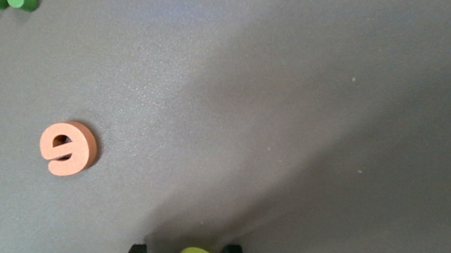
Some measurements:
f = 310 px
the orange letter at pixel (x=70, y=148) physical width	3 cm.
